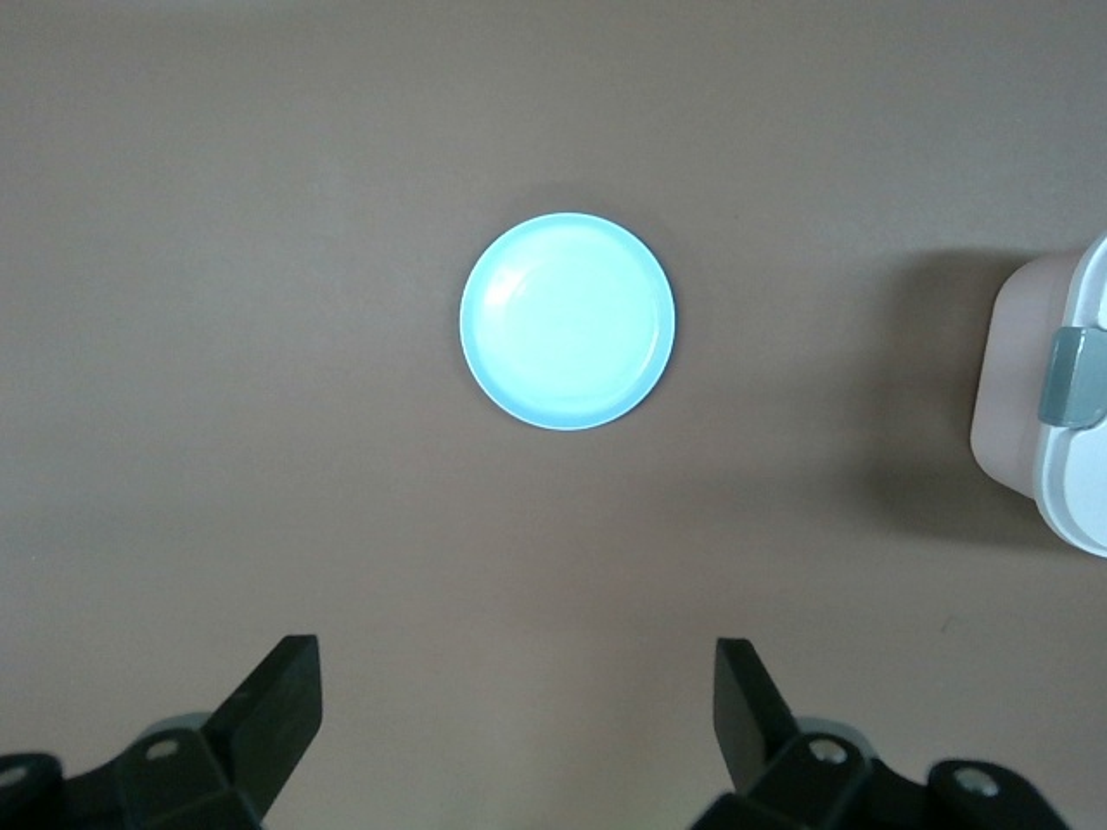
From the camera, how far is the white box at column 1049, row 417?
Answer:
~440 millimeters
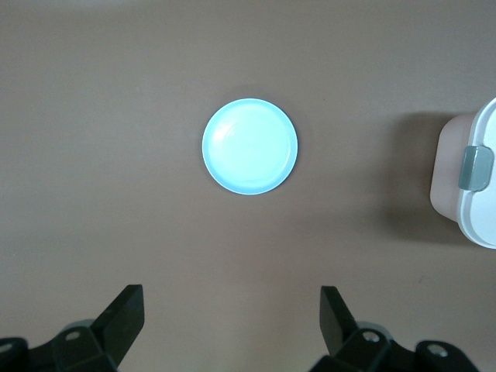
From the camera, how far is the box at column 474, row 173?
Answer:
~433 millimeters
